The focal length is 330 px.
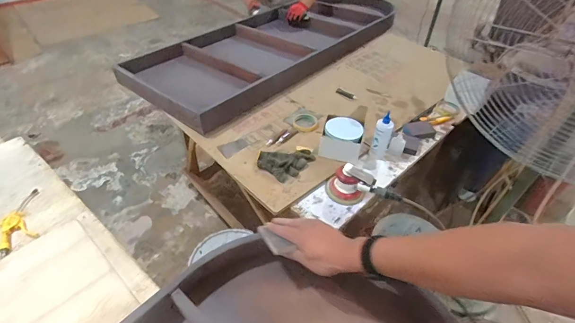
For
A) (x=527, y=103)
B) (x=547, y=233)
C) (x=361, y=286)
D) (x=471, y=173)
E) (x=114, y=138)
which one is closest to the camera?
(x=547, y=233)

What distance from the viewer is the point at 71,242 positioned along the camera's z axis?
0.945 metres

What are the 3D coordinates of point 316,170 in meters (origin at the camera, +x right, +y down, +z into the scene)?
(0.095, 0.030, 1.099)

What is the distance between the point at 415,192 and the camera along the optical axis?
2.004 m

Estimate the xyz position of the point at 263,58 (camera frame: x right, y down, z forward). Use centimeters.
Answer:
(-11.9, -50.5, 162.5)

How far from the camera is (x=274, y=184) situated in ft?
3.394

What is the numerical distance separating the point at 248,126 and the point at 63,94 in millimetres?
1948

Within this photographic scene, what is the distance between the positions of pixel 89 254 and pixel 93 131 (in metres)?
1.680

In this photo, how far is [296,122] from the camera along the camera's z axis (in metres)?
1.252

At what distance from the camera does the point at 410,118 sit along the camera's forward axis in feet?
4.366

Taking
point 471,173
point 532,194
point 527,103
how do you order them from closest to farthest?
point 527,103 < point 532,194 < point 471,173

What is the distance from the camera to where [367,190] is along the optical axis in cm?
96.6

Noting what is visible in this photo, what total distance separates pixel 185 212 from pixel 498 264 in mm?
1694

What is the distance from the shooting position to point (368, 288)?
0.680 m

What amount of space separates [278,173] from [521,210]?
1473 millimetres

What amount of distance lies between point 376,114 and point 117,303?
105.1 centimetres

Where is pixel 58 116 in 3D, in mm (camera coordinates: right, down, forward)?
(-1612, -318, 2344)

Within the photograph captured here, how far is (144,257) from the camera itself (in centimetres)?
166.1

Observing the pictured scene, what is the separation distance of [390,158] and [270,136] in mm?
434

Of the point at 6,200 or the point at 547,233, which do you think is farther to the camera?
the point at 6,200

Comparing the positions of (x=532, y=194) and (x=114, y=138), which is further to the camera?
(x=114, y=138)

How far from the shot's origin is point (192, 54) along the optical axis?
152.2 centimetres

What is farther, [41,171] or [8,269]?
[41,171]
